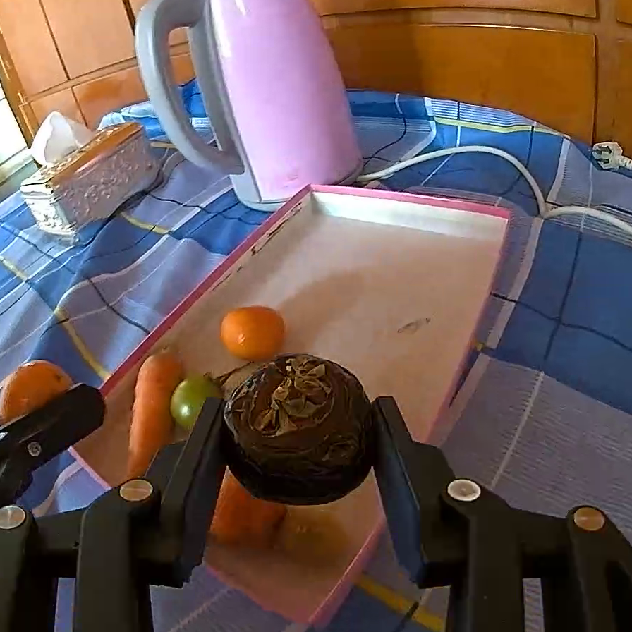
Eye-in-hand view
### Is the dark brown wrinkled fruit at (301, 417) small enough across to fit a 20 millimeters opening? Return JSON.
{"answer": false}

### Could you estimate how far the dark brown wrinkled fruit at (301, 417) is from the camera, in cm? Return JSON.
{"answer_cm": 10.3}

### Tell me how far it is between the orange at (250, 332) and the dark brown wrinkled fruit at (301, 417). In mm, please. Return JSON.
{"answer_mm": 162}

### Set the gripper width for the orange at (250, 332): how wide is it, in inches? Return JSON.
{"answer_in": 1.6}

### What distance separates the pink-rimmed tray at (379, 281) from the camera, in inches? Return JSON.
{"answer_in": 12.3}

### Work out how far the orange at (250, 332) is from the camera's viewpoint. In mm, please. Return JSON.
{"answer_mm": 263}

